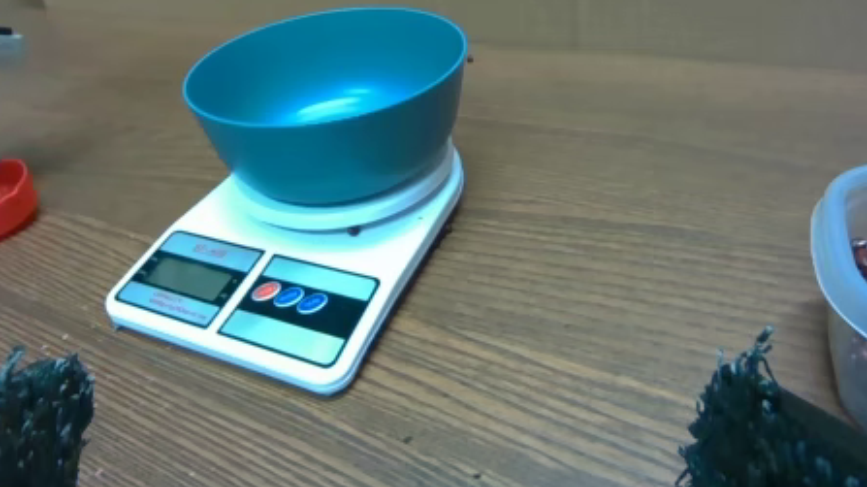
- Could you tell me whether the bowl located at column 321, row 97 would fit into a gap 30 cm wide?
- Yes.
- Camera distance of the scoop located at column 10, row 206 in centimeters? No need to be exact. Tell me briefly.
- It's roughly 43 cm from the lens.
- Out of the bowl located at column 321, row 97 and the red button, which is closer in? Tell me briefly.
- The nearer one is the red button.
